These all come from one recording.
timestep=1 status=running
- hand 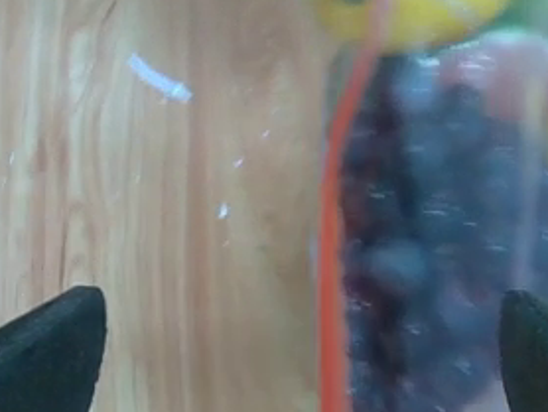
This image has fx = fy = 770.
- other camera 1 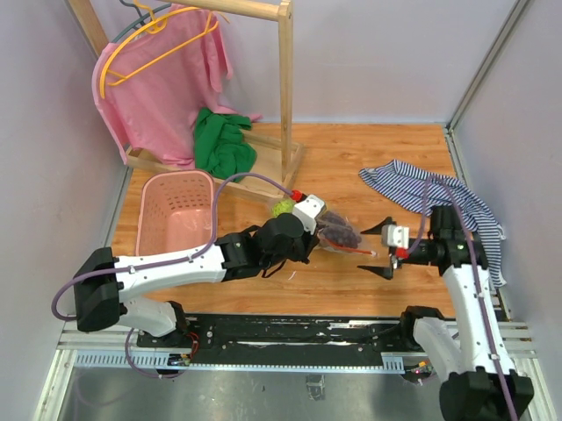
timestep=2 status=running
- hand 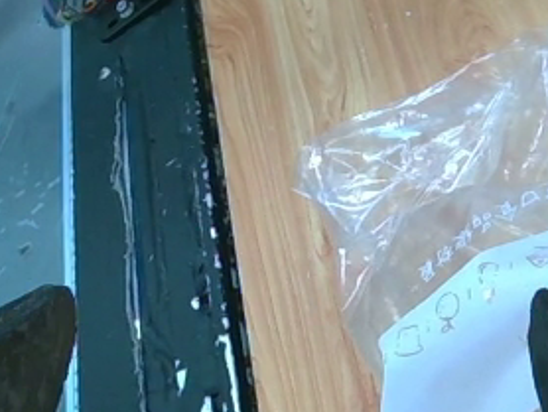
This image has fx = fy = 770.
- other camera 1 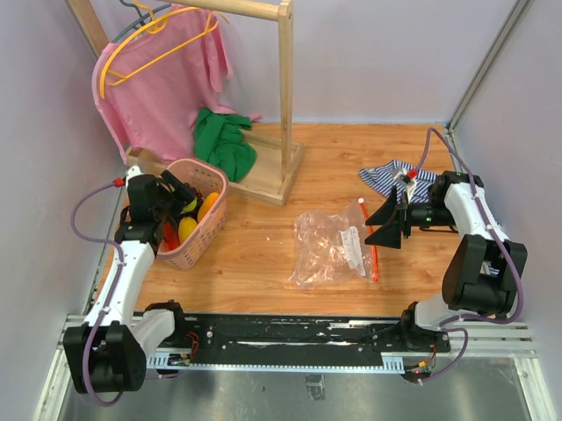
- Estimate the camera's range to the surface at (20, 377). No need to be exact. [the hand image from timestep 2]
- 13 centimetres.
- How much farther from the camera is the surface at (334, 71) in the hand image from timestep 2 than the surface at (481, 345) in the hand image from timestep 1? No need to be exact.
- 20 centimetres.
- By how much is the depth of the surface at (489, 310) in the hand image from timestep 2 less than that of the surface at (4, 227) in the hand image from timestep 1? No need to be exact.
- 10 centimetres.
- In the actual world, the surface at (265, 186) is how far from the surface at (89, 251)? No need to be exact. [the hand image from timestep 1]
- 9 centimetres.
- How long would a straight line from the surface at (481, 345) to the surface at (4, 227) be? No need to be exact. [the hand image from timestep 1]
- 20 centimetres.
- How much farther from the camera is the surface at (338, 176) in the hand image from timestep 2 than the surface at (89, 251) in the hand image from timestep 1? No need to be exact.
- 5 centimetres.
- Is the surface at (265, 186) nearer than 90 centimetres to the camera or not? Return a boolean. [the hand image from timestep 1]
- True
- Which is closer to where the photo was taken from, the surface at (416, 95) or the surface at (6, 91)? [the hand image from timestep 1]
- The surface at (416, 95).
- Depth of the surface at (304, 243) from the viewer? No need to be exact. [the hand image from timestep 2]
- 41 centimetres.
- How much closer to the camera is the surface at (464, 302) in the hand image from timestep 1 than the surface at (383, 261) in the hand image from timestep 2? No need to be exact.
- 10 centimetres.
